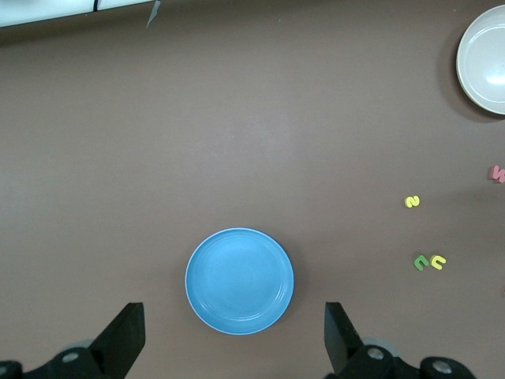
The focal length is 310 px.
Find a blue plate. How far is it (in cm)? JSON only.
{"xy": [239, 272], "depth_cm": 57.3}
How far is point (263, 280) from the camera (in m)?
0.572
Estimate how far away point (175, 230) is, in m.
0.576
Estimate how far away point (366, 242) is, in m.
0.578
